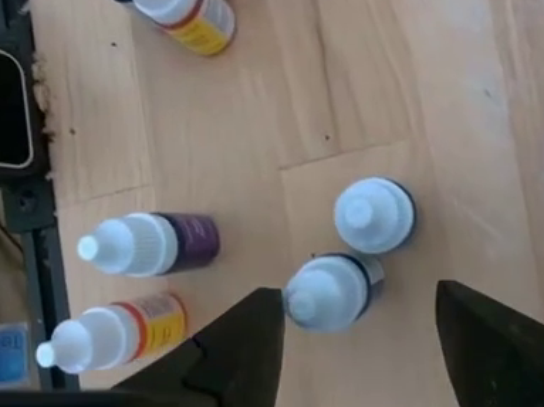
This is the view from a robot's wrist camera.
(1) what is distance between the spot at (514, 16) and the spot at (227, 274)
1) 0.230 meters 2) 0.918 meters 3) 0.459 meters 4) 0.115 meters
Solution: 4) 0.115 meters
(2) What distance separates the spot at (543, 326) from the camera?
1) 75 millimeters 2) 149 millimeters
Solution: 1) 75 millimeters
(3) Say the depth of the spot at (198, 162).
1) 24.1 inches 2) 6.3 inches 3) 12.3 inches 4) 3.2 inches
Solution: 2) 6.3 inches
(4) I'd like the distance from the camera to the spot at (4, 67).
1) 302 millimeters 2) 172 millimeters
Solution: 2) 172 millimeters
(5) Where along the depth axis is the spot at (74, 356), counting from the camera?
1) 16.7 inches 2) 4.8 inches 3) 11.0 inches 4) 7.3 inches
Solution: 2) 4.8 inches
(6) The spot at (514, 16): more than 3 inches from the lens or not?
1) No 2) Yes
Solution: 2) Yes
